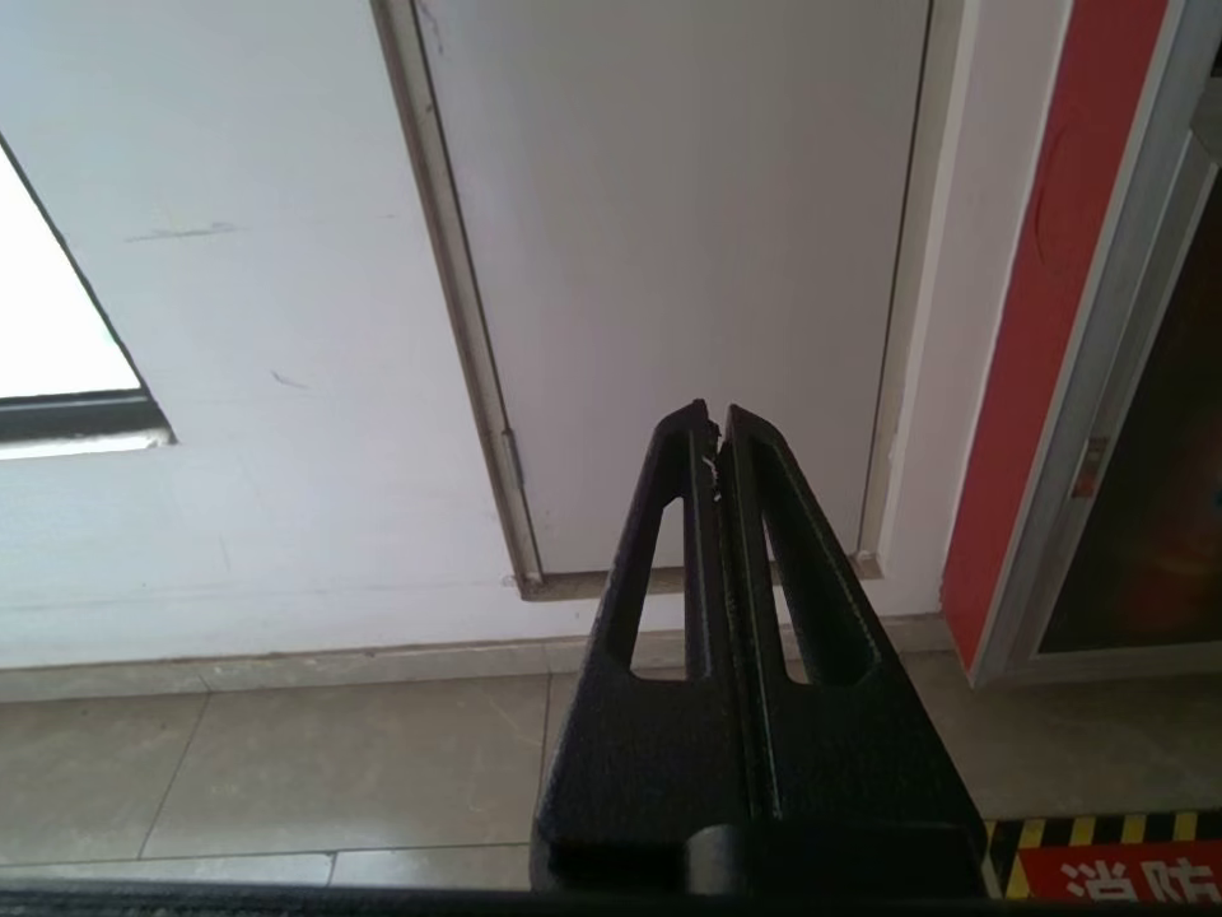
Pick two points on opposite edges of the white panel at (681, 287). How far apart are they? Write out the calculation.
True size ≈ 50.7 cm
Endpoints: (479, 287), (891, 287)
Size in the image = 891 - 479 = 412 px
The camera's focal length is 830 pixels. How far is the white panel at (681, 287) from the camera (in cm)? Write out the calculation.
Depth = focal length * true size / size in the image = 830 * 50.7 / 412 = 102.1 cm
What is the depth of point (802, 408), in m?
1.15
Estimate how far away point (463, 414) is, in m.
1.11
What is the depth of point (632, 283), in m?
1.02
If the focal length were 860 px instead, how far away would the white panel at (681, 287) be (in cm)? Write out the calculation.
Depth = focal length * true size / size in the image = 860 * 50.7 / 412 = 105.8 cm
